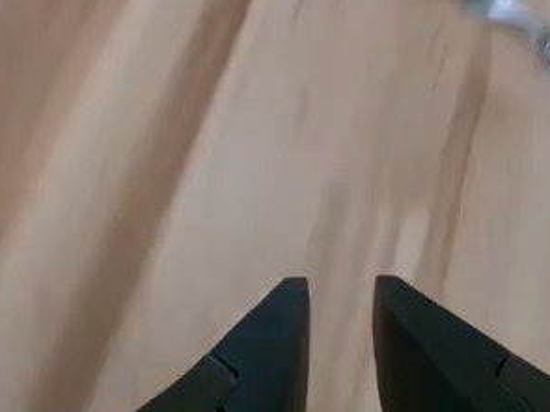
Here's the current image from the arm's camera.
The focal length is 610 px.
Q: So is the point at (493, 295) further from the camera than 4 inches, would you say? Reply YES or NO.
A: YES
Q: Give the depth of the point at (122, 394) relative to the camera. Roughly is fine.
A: Roughly 7 inches.
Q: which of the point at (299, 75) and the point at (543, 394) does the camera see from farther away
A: The point at (299, 75), by depth.
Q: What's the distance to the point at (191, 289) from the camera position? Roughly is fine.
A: About 8 inches.
